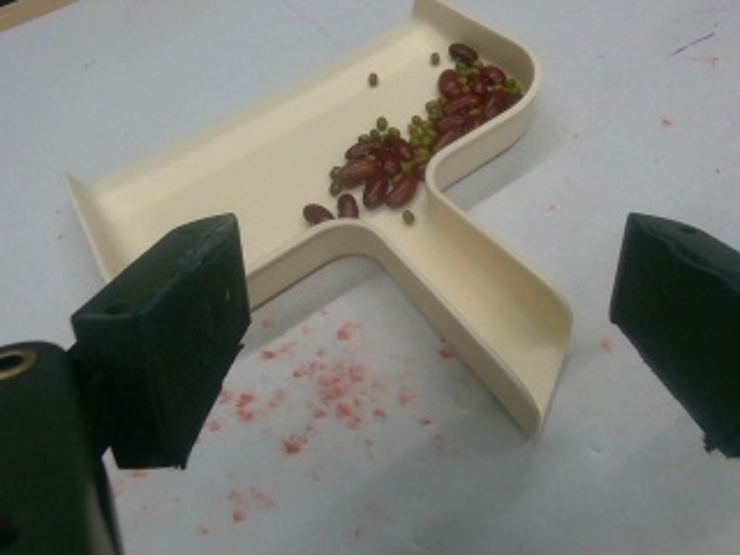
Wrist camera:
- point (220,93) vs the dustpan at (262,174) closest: The dustpan at (262,174).
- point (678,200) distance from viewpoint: 16.3cm.
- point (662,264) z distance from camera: 8.2cm.
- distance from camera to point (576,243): 16.1cm.
